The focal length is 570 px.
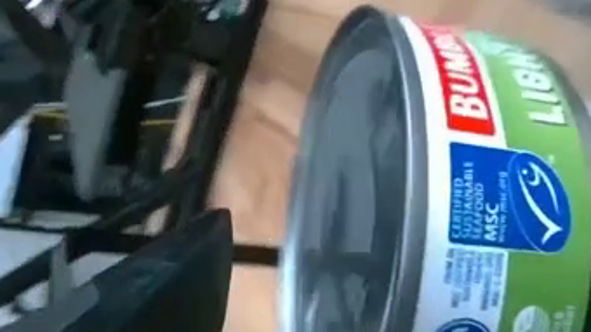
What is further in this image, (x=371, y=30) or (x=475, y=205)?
(x=371, y=30)

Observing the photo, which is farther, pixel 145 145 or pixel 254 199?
pixel 145 145

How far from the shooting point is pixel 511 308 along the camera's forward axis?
77 millimetres

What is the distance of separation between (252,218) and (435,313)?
0.431 metres

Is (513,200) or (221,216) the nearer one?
(513,200)

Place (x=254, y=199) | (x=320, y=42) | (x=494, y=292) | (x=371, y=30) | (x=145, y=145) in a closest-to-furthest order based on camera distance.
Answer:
1. (x=494, y=292)
2. (x=371, y=30)
3. (x=320, y=42)
4. (x=254, y=199)
5. (x=145, y=145)

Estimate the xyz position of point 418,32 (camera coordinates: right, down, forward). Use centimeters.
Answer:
(2.1, -2.3, 9.3)

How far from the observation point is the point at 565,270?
0.078m

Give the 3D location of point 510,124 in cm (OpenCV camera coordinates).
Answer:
(3.3, -0.6, 8.3)

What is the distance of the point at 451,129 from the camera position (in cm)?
8.1

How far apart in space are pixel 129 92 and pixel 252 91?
39.9 cm

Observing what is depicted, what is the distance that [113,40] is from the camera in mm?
507

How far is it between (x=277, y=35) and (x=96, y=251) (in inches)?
11.02

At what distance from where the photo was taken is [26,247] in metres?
3.050

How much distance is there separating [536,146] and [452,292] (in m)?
0.025

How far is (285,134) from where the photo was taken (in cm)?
47.7

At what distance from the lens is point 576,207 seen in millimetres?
80

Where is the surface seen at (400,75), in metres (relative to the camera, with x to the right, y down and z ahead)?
(0.017, -0.014, 0.088)

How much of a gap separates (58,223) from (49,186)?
20.7cm

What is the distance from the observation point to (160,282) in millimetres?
76

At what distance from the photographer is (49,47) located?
0.306 metres

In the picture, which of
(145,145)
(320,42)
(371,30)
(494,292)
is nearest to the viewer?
(494,292)

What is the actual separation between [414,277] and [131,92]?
0.869 m
